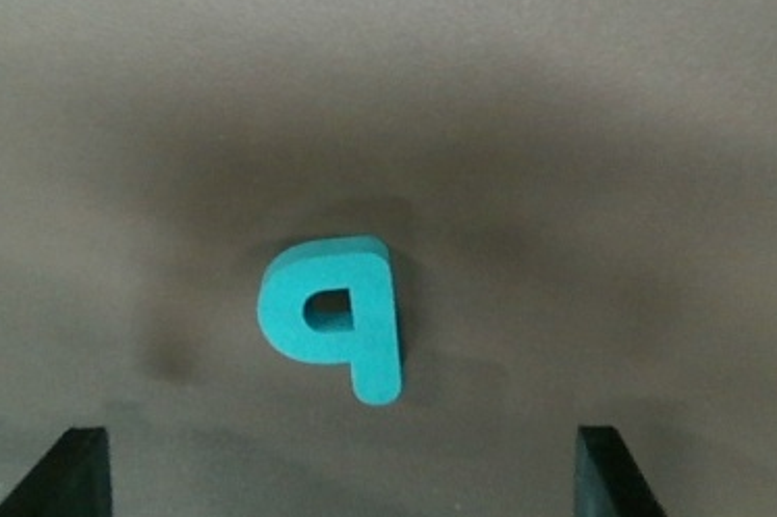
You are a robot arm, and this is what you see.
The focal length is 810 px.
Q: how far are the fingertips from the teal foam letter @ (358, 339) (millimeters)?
30 millimeters

